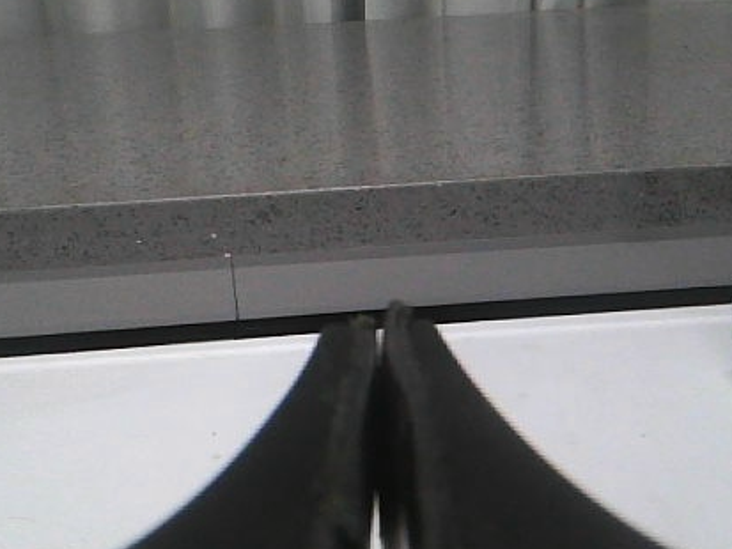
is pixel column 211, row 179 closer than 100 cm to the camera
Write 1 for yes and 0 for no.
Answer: 1
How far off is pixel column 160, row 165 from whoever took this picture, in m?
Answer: 0.571 m
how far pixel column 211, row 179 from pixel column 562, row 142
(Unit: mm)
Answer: 230 mm
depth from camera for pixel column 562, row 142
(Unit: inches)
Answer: 22.4 in
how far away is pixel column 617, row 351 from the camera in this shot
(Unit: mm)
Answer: 516 mm
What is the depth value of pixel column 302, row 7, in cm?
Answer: 111.3 cm
